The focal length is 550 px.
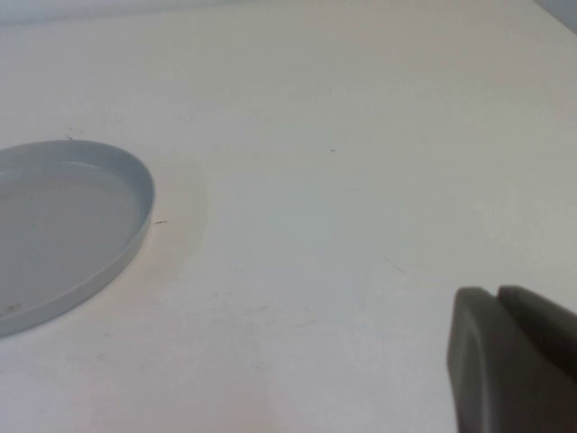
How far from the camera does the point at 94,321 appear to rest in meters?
0.307

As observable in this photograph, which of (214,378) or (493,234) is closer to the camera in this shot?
(214,378)

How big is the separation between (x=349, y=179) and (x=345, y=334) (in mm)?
147

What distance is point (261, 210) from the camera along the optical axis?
0.380 m

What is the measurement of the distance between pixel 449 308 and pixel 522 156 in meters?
0.176

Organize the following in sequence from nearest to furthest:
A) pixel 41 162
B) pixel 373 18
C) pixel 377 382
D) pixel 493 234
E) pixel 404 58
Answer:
pixel 377 382, pixel 493 234, pixel 41 162, pixel 404 58, pixel 373 18

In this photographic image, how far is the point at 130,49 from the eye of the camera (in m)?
0.644

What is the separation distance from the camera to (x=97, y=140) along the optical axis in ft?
1.546

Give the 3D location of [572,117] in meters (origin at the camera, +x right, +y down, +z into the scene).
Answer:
(0.237, -0.092, 0.458)

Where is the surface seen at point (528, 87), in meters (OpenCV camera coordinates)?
(0.222, -0.130, 0.507)

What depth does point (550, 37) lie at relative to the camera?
59.8cm

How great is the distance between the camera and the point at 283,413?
0.255m

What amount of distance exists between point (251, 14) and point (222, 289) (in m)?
0.506

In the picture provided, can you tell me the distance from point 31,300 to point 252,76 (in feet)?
1.099

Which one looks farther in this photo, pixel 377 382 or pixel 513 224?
pixel 513 224

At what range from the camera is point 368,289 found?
0.315 metres

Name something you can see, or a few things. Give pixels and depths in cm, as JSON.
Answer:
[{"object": "grey-blue plate", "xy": [54, 225], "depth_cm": 37.5}]

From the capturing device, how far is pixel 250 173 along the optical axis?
0.418 meters
